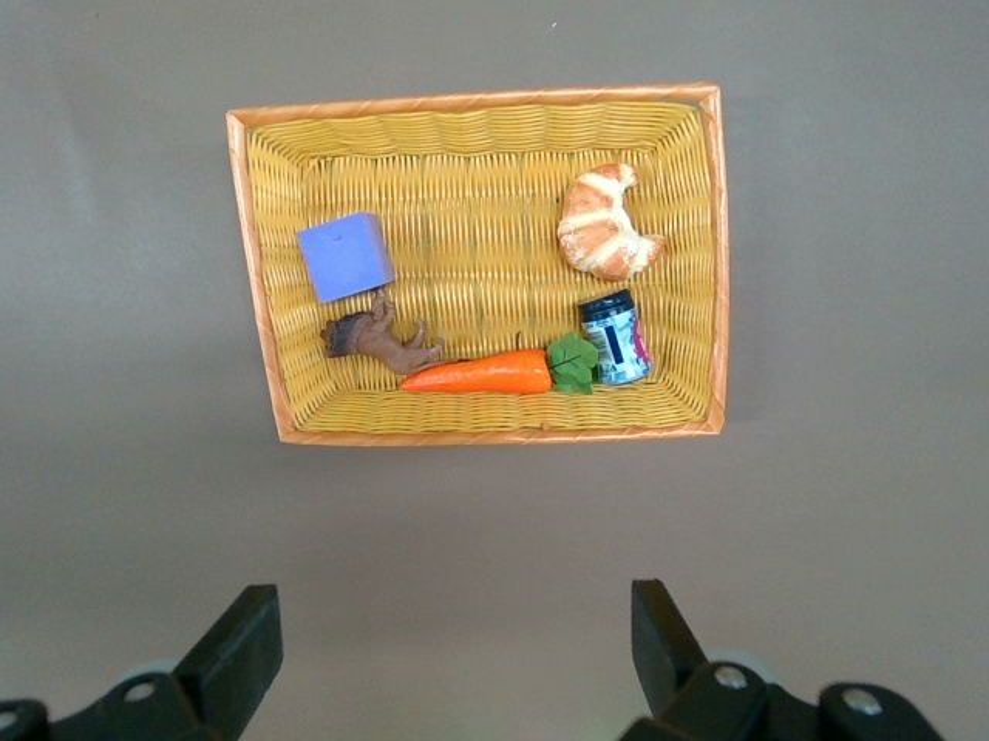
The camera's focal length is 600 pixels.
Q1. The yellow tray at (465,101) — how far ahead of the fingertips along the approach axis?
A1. About 32.3 centimeters.

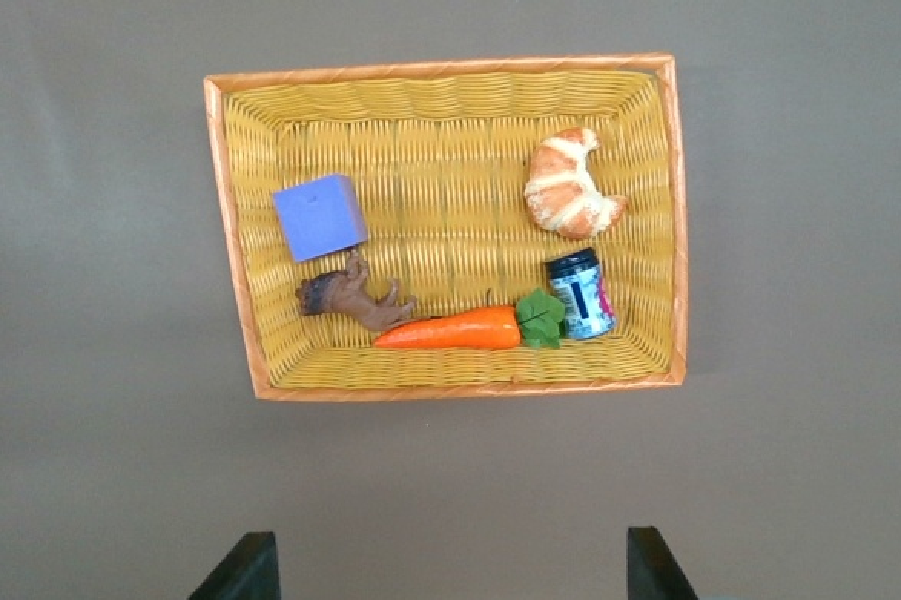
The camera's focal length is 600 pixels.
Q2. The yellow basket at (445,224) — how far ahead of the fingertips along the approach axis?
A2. About 41.6 centimeters.

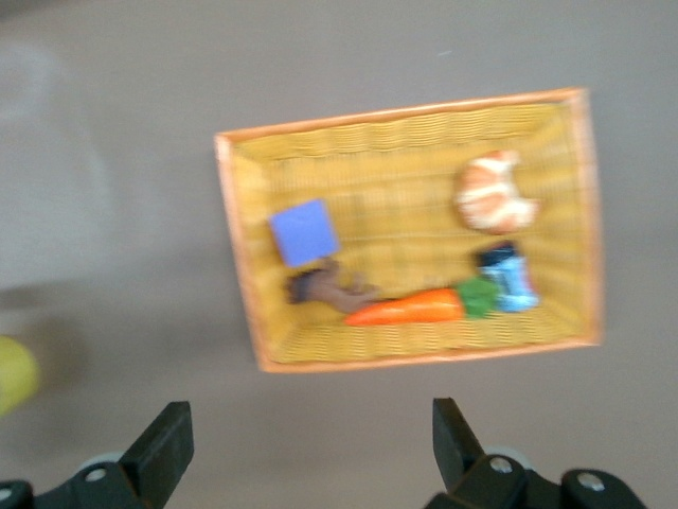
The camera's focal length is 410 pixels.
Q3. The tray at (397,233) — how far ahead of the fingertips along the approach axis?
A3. About 35.2 centimeters.

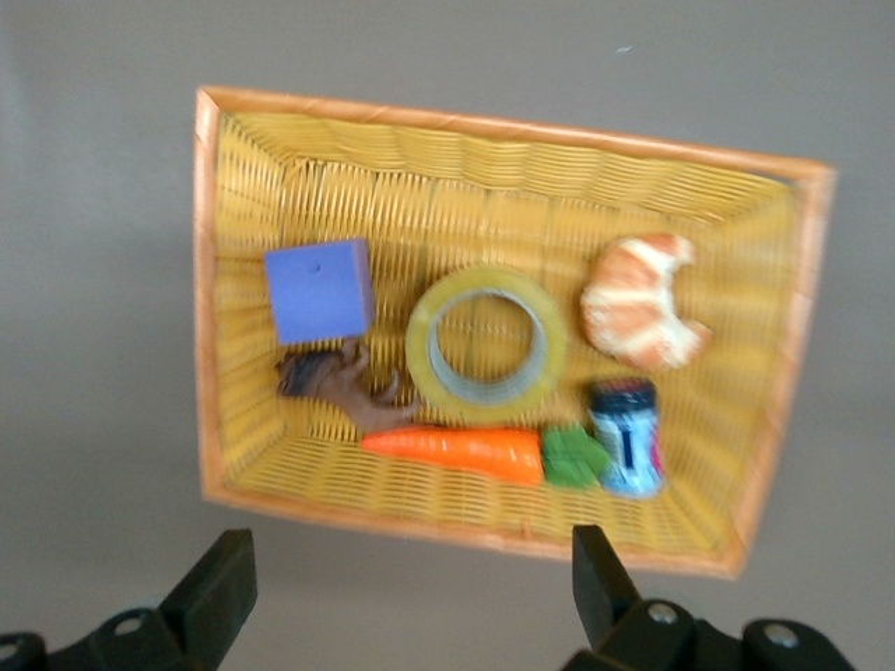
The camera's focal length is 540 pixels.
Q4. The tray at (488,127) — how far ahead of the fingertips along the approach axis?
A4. About 17.9 centimeters.

